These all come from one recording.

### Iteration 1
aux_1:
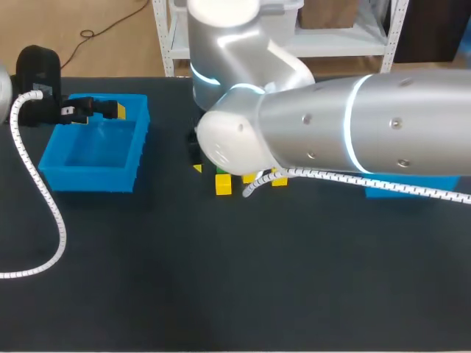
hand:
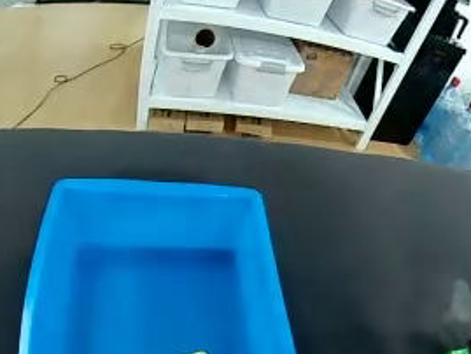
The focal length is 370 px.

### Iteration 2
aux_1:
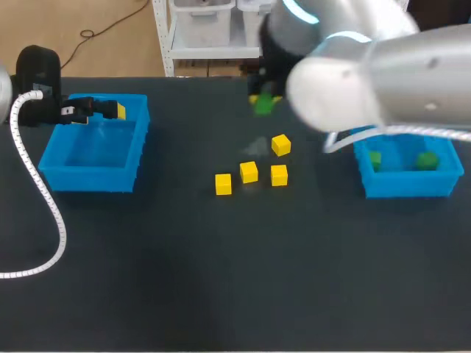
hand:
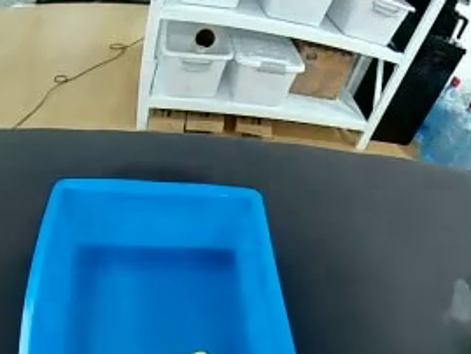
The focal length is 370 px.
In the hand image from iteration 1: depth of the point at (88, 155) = 39.6cm.
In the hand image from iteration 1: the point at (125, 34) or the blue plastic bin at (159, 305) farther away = The point at (125, 34).
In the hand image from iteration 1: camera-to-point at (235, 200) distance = 29.6cm.
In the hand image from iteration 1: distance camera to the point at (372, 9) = 135.1cm.
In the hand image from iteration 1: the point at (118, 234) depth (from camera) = 30.9cm.
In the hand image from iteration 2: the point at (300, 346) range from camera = 27.7cm.
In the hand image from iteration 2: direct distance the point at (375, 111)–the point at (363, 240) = 149.4cm.
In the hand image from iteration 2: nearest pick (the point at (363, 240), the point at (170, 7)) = The point at (363, 240).
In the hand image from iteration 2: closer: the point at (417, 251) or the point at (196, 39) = The point at (417, 251).
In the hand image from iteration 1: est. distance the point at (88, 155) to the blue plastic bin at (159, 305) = 19.9cm.
